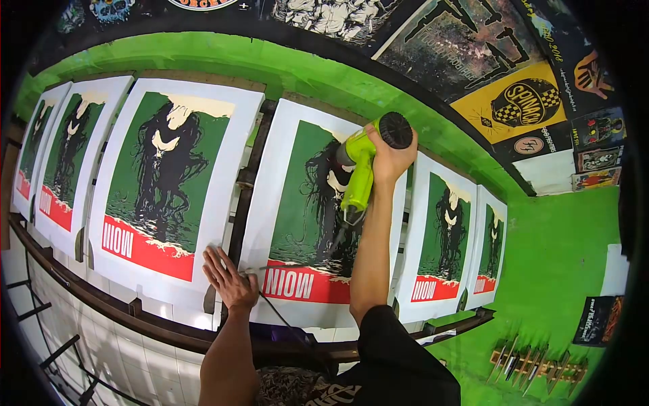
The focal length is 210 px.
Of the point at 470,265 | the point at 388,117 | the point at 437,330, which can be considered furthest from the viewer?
the point at 470,265

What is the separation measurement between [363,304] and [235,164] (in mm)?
432

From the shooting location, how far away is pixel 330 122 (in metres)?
0.56

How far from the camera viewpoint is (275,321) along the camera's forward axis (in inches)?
18.15

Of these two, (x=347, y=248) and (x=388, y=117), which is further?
(x=347, y=248)

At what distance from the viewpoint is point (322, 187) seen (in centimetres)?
54.9

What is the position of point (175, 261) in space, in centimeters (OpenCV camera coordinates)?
(-35.3, 13.1, 42.1)

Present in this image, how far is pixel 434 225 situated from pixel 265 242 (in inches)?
23.11

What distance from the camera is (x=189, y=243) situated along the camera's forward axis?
43.6 cm

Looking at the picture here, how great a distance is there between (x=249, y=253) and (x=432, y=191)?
0.65 metres

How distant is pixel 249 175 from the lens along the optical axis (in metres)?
0.56

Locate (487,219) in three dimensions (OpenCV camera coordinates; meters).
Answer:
(0.909, 0.059, 0.832)

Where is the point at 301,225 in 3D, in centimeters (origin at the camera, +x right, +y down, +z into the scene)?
(-4.1, 4.3, 52.5)

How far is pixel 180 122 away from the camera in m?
0.43

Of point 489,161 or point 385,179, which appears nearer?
point 385,179

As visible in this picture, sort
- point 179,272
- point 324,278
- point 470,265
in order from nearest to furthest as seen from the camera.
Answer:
point 179,272 < point 324,278 < point 470,265

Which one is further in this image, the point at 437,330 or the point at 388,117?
the point at 437,330

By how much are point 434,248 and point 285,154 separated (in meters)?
0.62

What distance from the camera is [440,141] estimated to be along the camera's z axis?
2.542ft

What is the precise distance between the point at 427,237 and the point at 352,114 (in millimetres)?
492

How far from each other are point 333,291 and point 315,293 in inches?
2.08

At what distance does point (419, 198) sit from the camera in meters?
0.66

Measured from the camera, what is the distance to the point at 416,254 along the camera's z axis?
64.5 centimetres
